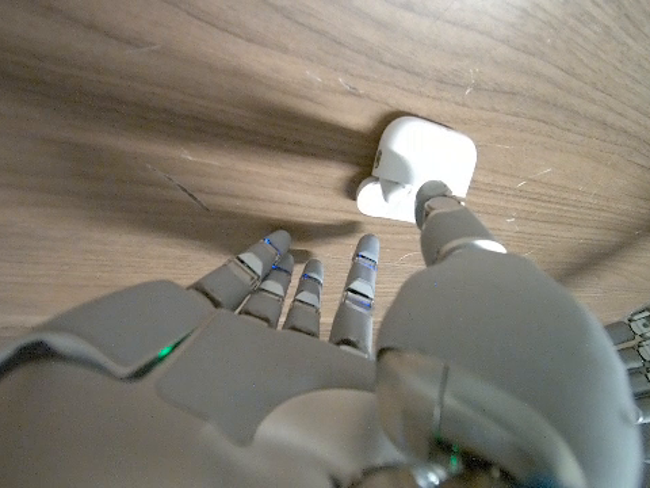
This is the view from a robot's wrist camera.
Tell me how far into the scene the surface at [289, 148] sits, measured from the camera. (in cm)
13.4 centimetres
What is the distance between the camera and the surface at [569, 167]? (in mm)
180 millimetres
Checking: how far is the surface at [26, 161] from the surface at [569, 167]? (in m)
0.266 metres
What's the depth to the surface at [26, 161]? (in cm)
11.4 centimetres
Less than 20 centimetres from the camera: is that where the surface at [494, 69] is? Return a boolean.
true
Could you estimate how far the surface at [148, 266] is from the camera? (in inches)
6.1 inches
